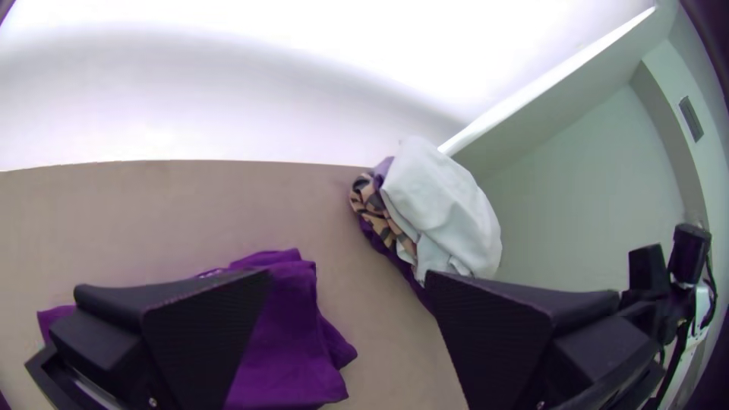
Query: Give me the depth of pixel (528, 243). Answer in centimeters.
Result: 144.1 cm.
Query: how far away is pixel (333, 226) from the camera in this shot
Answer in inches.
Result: 16.2 in.
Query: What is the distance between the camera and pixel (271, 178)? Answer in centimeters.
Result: 38.0 cm.
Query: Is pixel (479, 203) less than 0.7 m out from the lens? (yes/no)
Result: Yes.
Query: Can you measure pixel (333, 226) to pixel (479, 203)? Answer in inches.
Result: 11.0 in.
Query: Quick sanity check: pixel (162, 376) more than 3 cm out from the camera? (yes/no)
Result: Yes.
